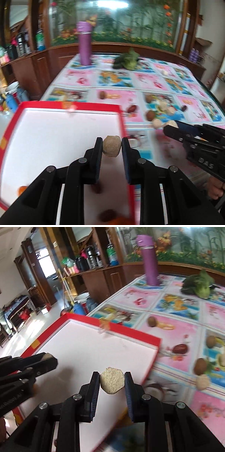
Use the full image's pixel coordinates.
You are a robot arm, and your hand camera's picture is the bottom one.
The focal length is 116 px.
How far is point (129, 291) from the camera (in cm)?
39.2
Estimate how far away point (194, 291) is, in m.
0.290
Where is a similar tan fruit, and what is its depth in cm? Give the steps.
Pixel: (112, 382)
Opposite edges: (112, 367), (112, 394)
Apparent size = 394 - 367 = 27 px
Physical size ~ 2.8 cm
Depth = focal length * physical size / apparent size = 116 * 2.8 / 27 = 12.0 cm
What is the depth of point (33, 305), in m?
2.888
